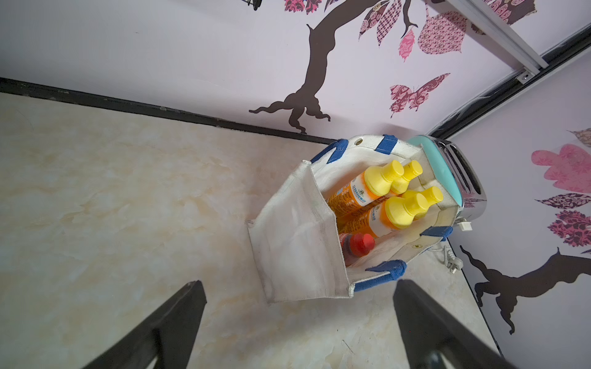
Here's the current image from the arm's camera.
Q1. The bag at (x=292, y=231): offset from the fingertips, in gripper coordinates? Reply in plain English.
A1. It's 0.7 centimetres to the left, 10.9 centimetres down and 16.7 centimetres forward in the gripper's frame.

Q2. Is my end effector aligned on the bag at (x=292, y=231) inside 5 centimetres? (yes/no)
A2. no

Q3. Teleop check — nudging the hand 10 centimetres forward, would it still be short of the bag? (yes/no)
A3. yes

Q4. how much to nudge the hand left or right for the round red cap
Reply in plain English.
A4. Roughly 8.9 centimetres to the right.

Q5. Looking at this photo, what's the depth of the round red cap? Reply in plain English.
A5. About 28.4 centimetres from the camera.

